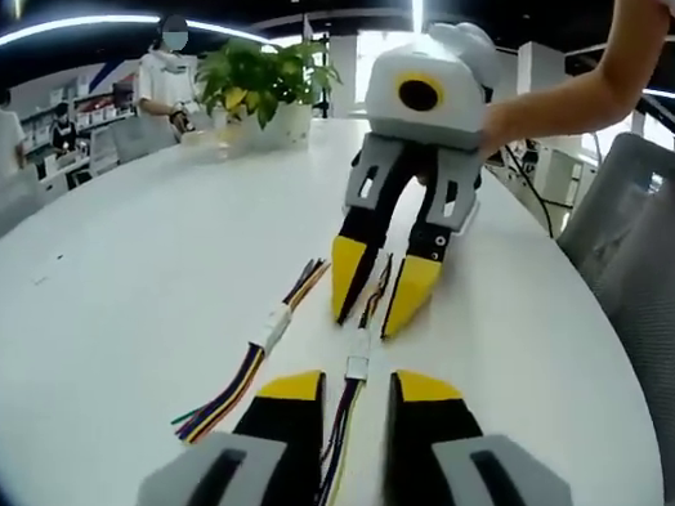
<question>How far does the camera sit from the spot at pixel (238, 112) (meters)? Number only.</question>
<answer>0.568</answer>
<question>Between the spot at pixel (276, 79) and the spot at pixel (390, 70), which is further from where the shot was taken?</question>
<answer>spot at pixel (276, 79)</answer>
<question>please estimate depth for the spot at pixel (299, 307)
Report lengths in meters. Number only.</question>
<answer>0.171</answer>
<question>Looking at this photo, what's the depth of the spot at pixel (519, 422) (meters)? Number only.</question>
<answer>0.090</answer>
